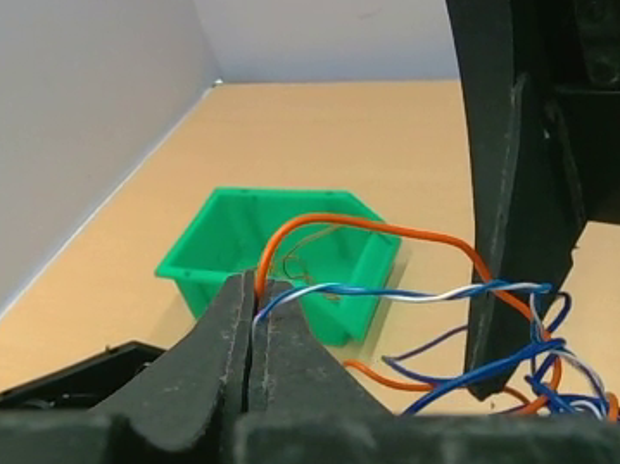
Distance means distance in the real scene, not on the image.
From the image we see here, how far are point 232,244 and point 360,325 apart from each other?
183 mm

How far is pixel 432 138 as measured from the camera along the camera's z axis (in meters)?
0.76

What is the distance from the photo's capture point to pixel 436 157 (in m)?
0.73

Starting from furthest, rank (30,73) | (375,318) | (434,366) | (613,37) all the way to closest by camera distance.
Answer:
(30,73)
(375,318)
(434,366)
(613,37)

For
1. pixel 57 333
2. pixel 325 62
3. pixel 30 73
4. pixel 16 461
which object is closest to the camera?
pixel 16 461

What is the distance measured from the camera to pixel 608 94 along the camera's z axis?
18.5 cm

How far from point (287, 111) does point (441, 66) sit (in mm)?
208

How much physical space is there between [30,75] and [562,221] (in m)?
0.68

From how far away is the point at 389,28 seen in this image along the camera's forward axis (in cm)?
86.7

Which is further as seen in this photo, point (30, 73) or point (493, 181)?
point (30, 73)

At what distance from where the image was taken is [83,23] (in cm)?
78.6

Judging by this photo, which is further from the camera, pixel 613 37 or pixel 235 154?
pixel 235 154

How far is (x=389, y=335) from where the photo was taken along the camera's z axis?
562mm

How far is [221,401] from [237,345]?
0.068 feet

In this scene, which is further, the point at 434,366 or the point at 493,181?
the point at 434,366

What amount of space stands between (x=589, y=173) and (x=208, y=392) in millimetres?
159

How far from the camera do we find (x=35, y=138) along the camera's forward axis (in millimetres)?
744

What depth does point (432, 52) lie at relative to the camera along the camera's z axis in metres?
0.87

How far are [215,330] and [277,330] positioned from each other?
0.033 feet

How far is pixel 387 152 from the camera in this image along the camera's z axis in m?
0.76

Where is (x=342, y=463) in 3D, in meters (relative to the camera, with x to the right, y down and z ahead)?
(0.002, 0.011, 0.033)

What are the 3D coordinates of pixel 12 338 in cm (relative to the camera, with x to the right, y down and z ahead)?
(-30.4, 11.0, 68.2)

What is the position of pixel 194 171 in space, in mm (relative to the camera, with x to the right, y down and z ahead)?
(-145, -76, 839)
